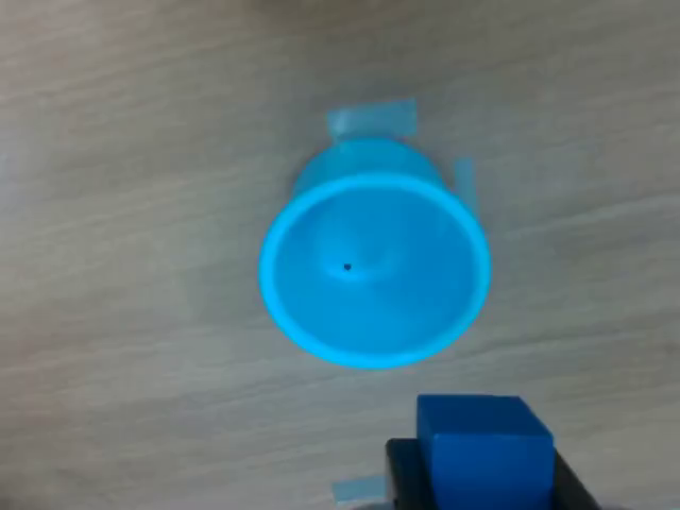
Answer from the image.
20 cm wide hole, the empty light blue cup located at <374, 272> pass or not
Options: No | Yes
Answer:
Yes
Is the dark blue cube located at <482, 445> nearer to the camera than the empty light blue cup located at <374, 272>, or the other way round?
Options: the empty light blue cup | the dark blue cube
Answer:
the dark blue cube
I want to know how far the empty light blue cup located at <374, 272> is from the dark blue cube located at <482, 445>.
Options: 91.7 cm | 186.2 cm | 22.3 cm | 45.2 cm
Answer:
22.3 cm
